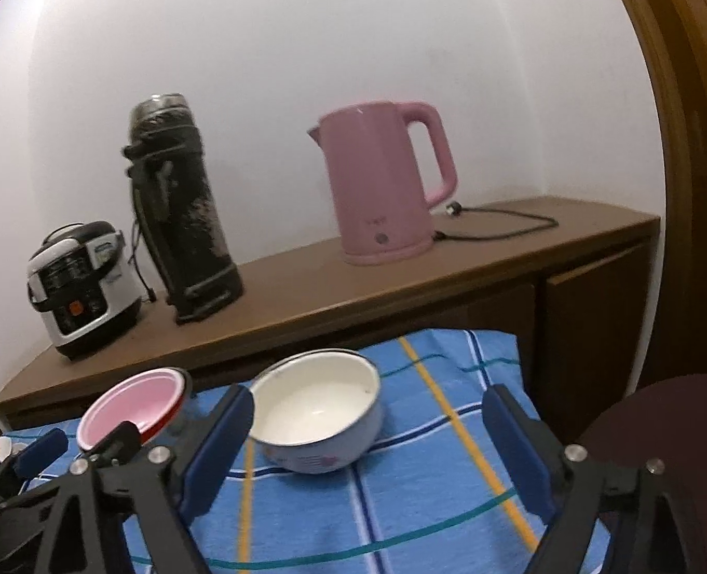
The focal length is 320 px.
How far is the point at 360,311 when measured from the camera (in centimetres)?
34.6

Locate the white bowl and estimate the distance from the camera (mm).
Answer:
[318, 415], 248 mm

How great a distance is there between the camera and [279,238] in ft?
2.321

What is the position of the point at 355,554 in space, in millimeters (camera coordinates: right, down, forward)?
(-1, 148, 130)

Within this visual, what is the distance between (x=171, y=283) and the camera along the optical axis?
1.249 feet

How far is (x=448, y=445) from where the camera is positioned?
0.190 metres

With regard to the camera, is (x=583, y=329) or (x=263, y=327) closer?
(x=263, y=327)

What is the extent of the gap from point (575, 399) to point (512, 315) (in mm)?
263

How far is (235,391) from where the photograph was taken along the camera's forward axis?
0.100 meters

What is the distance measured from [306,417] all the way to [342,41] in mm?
757

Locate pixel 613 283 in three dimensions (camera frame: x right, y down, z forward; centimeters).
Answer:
(43.0, -1.2, 39.6)

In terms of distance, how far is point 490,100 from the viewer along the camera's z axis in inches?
26.15

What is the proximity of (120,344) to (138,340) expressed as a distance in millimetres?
51

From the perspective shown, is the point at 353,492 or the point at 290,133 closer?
the point at 353,492

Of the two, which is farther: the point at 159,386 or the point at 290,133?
the point at 290,133

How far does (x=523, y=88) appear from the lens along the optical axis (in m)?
0.656

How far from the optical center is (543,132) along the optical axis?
26.20 inches

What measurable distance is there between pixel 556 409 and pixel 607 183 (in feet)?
1.651
